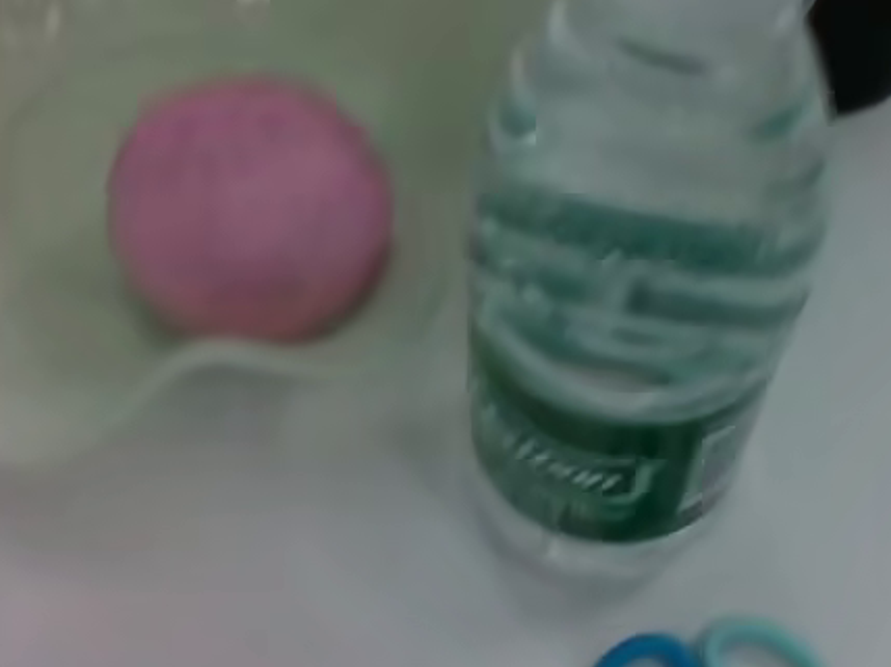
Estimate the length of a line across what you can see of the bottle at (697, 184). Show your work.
Physical size ~ 5.4 cm
Endpoints: (480, 169), (821, 193)
Size in the image = sqrt((821 - 480)**2 + (193 - 169)**2) = 342 px
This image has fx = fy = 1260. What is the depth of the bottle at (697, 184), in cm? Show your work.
Depth = focal length * physical size / size in the image = 1260 * 5.4 / 342 = 19.9 cm
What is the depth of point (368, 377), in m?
0.32
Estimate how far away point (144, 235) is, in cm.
28.4
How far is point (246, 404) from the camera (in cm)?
30.9
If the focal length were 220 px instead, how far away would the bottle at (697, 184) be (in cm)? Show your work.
Depth = focal length * physical size / size in the image = 220 * 5.4 / 342 = 3.5 cm
